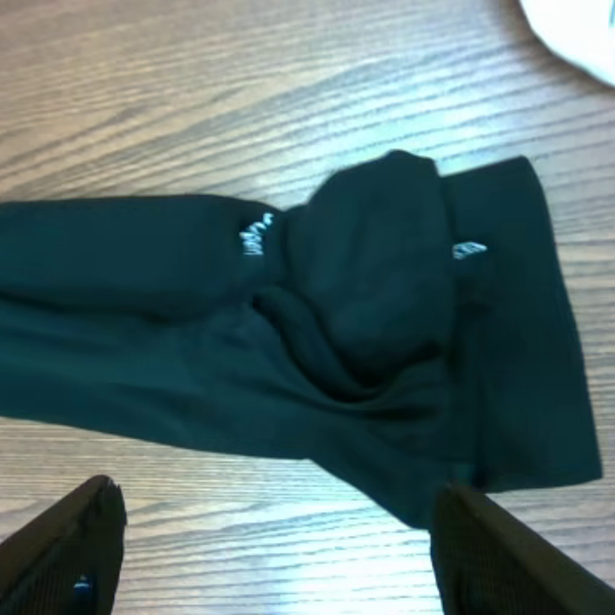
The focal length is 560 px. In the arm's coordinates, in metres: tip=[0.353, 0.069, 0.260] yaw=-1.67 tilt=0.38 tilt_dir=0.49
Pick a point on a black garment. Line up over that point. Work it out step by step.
Black garment: at (339, 332)
Where the gripper would land: (364, 319)
Gap right in the picture: about -0.015 m
Gap up in the picture: about -0.010 m
Picture right, in the arm's axes = (cos(yaw), sin(yaw)) = (cos(-1.67), sin(-1.67)) = (-0.099, -0.995)
Picture up, in the arm's axes = (-sin(yaw), cos(yaw)) = (0.995, -0.099)
Move = gap right * picture right + gap up * picture up = -0.015 * (-0.099, -0.995) + (-0.010) * (0.995, -0.099) = (-0.008, 0.016) m
Target = tip + move = (0.353, 0.069) + (-0.008, 0.016) = (0.345, 0.085) m
Length of the move = sqrt((-0.008)^2 + 0.016^2) = 0.018 m
Lined up before the move (within 0.02 m)? 0.018 < 0.02, so yes
